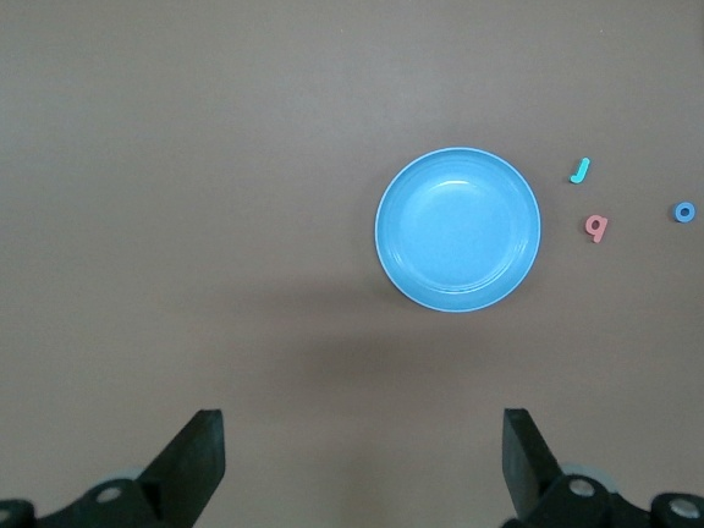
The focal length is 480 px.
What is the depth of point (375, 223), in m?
0.56
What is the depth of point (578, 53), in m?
0.56
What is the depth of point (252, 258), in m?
0.59
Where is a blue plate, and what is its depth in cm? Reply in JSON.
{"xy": [457, 223], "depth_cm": 58.3}
